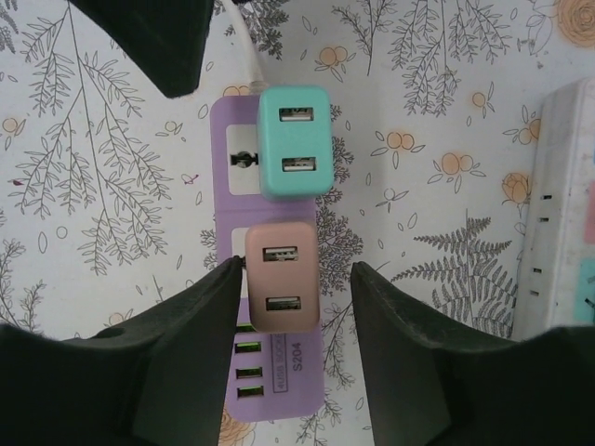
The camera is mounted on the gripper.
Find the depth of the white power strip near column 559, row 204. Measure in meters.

0.195 m or so.

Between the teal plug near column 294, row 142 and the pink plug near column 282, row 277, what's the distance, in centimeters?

4.8 cm

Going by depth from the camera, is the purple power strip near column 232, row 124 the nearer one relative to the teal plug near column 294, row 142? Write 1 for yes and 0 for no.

0

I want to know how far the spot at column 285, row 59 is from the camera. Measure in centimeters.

Maybe 20.7 cm.

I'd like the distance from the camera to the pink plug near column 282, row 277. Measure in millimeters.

Close to 130 mm.

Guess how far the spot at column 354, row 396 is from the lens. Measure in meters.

The camera is 0.212 m from the spot at column 354, row 396.

